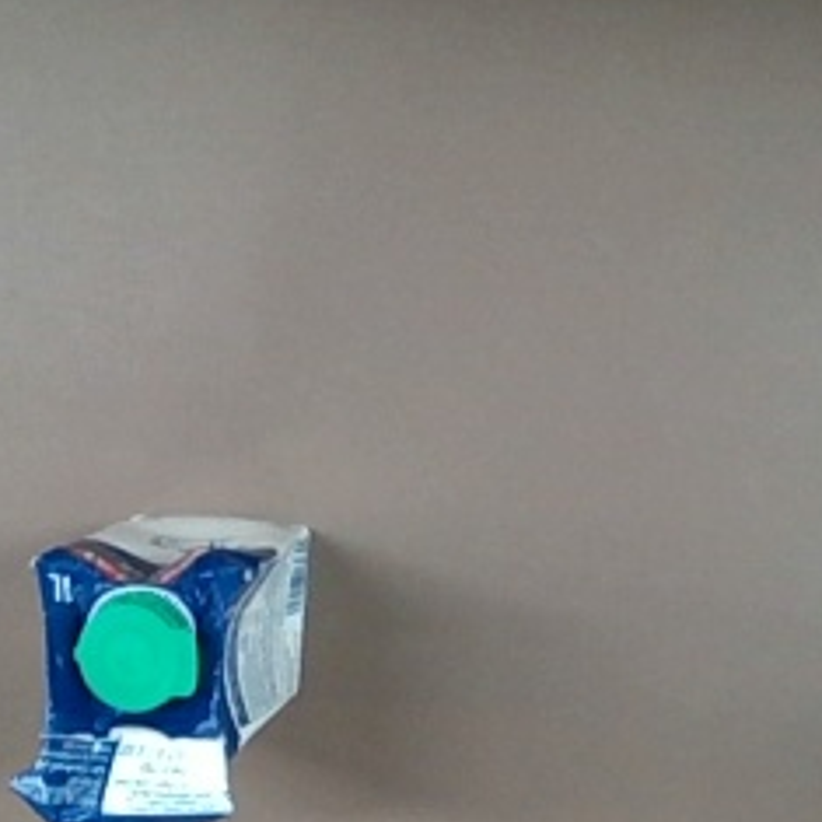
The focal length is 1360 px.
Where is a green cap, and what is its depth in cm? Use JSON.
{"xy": [134, 655], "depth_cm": 37.0}
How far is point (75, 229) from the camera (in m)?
0.565
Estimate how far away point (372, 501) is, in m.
0.563
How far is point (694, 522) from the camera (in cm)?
55.8
